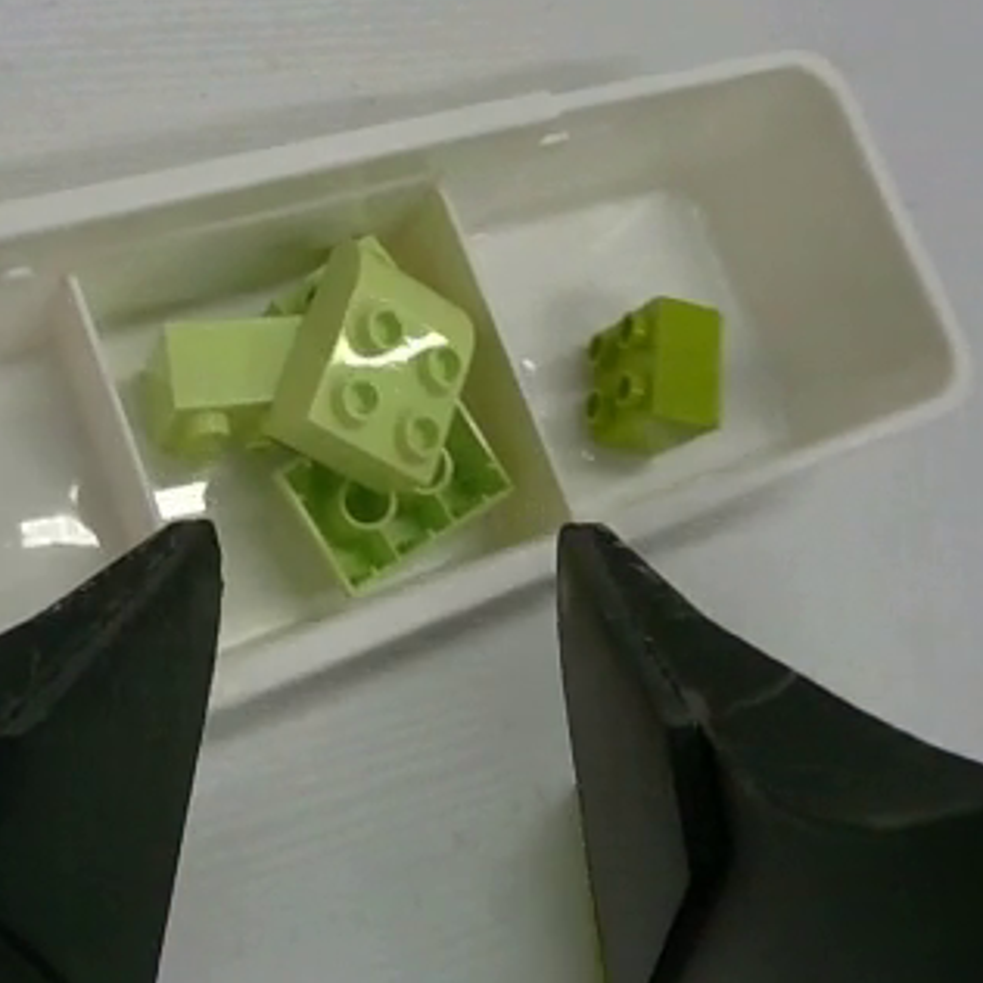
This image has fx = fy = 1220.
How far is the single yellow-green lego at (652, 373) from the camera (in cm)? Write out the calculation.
Physical size ~ 4.0 cm
Edge pixels: (650, 456), (655, 301)
Size in the image = sqrt((655 - 650)**2 + (456 - 301)**2) = 155 px
Depth = focal length * physical size / size in the image = 1220 * 4.0 / 155 = 31.5 cm
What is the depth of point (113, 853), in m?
0.102
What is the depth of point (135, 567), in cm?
12.8
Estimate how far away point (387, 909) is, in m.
0.271
